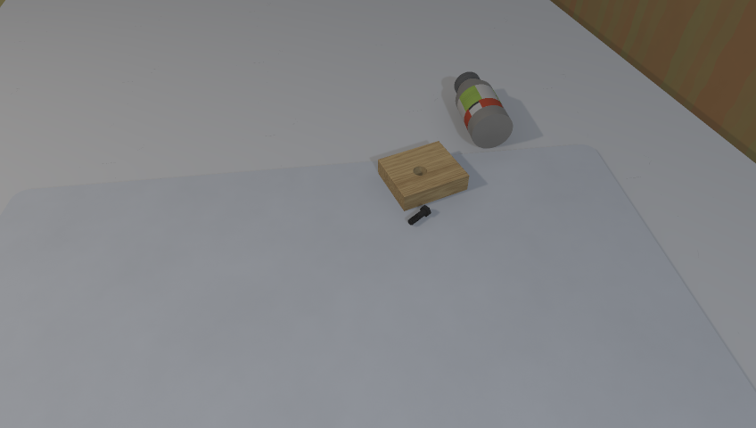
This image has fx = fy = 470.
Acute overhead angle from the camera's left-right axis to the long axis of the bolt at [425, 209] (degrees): 44
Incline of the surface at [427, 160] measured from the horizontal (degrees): 0
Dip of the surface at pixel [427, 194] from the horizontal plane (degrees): 89
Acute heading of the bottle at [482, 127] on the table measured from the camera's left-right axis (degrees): 82
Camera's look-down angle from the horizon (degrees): 46
